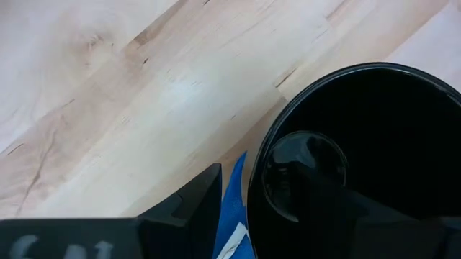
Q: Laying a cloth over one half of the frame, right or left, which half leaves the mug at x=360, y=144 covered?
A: Right
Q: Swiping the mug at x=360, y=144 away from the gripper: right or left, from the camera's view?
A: Right
